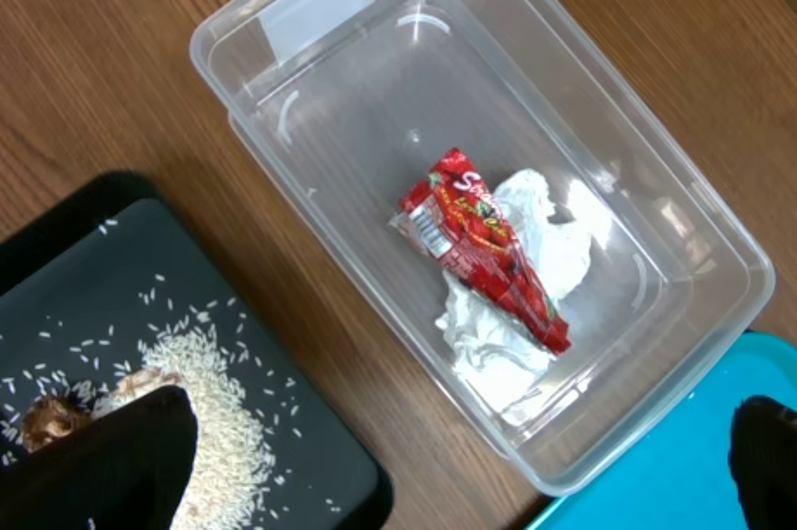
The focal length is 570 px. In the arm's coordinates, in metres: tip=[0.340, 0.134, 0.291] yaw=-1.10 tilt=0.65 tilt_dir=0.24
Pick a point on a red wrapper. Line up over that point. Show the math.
Red wrapper: at (454, 224)
Where the gripper would land: (389, 344)
Error right in the picture ≈ 0.034 m
Error up in the picture ≈ 0.073 m
Picture right, in the arm's axes = (cos(yaw), sin(yaw)) = (cos(-1.10), sin(-1.10)) = (0.454, -0.891)
Picture up, in the arm's axes = (-sin(yaw), cos(yaw)) = (0.891, 0.454)
Move = error right × picture right + error up × picture up = 0.034 × (0.454, -0.891) + 0.073 × (0.891, 0.454) = (0.080, 0.003) m
Goal = tip + move = (0.340, 0.134) + (0.080, 0.003) = (0.420, 0.137) m
Distance to move = √(0.080² + 0.003²) = 0.080 m
Lined up to begin with (within 0.02 m)? 0.080 ≥ 0.02, so no
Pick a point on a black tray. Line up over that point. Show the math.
Black tray: at (58, 284)
Where the gripper would land: (389, 344)
Error right in the picture ≈ -0.213 m
Error up in the picture ≈ 0.036 m
Picture right, in the arm's axes = (cos(yaw), sin(yaw)) = (cos(-1.10), sin(-1.10)) = (0.454, -0.891)
Picture up, in the arm's axes = (-sin(yaw), cos(yaw)) = (0.891, 0.454)
Move = error right × picture right + error up × picture up = -0.213 × (0.454, -0.891) + 0.036 × (0.891, 0.454) = (-0.065, 0.206) m
Goal = tip + move = (0.340, 0.134) + (-0.065, 0.206) = (0.275, 0.340) m
Distance to move = √((-0.065)² + 0.206²) = 0.216 m
Lined up to begin with (within 0.02 m)? 0.216 ≥ 0.02, so no
